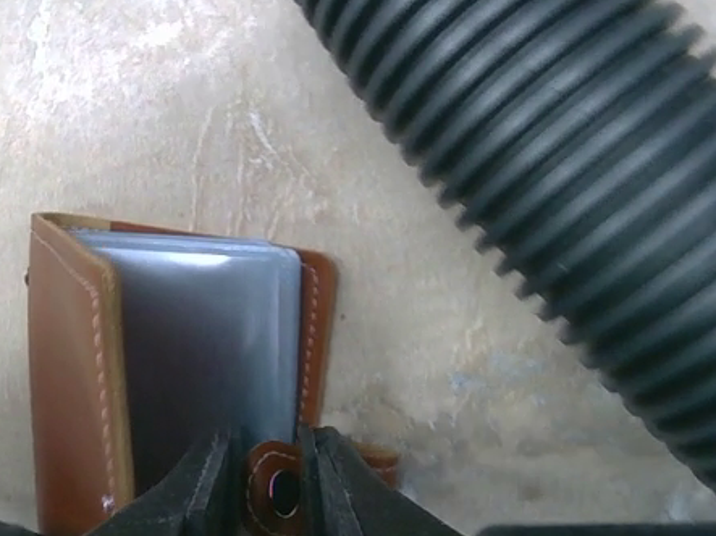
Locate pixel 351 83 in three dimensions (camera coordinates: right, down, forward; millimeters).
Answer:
(-2, -31, 120)

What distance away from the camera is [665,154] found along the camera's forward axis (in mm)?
96

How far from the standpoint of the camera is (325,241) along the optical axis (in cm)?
15.6

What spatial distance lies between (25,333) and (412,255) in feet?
0.34

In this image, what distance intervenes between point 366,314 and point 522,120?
0.07 metres

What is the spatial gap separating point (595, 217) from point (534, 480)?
0.07 m

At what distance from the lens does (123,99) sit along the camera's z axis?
0.17 meters

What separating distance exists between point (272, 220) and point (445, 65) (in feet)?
0.22

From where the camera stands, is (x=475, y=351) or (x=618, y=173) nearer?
(x=618, y=173)

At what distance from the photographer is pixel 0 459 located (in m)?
0.18

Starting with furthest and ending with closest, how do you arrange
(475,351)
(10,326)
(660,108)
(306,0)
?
(10,326)
(475,351)
(306,0)
(660,108)

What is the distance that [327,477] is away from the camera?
10.8cm

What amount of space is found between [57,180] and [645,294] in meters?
0.14

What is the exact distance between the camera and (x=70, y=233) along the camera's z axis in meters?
0.16

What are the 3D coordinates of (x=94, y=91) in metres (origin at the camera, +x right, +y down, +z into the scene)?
(-0.065, -0.043, 0.167)

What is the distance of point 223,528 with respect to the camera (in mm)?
110

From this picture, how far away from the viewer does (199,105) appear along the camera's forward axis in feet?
0.53

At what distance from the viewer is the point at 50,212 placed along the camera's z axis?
0.17 meters

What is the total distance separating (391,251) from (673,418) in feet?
0.21

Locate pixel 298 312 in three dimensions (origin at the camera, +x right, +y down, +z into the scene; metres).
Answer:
(-0.014, 0.010, 0.154)

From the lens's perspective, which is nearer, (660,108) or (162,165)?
(660,108)

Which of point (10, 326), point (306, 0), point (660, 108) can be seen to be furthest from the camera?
point (10, 326)
